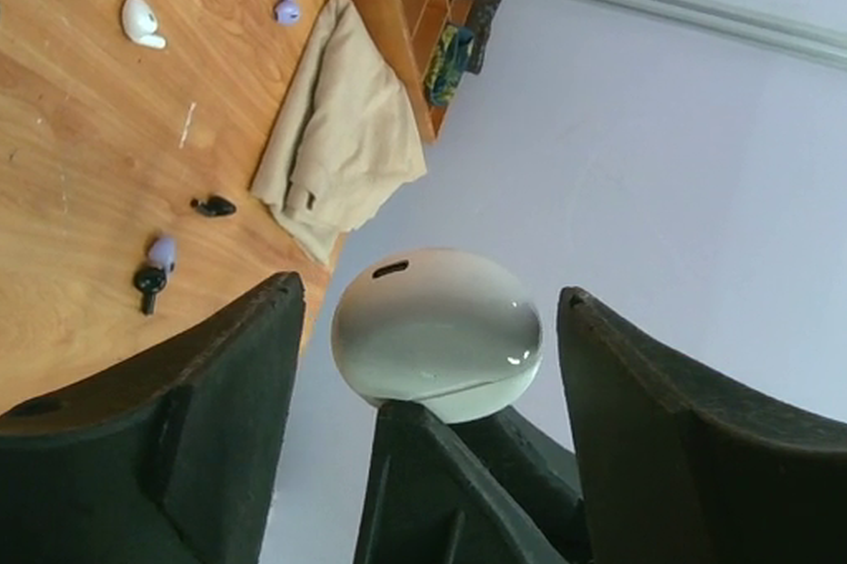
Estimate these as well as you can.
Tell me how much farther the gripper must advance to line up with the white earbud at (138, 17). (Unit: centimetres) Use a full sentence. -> The remaining forward travel before the fingers are even with the white earbud at (138, 17) is 16.1 centimetres.
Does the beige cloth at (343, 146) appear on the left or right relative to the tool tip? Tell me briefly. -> The beige cloth at (343, 146) lies to the gripper's left.
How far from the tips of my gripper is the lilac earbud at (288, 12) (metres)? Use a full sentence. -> The gap from the gripper tips to the lilac earbud at (288, 12) is around 0.314 metres.
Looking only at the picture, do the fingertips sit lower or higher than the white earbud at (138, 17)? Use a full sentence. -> The fingertips are lower in the picture.
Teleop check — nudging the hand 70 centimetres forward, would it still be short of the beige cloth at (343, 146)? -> No
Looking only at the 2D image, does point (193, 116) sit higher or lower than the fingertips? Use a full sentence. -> In the 2D image, point (193, 116) appears higher than the fingertips.
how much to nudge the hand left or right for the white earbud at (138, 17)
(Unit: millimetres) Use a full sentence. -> Measured left/right from the fingertips, the white earbud at (138, 17) sits 129 millimetres to the left.
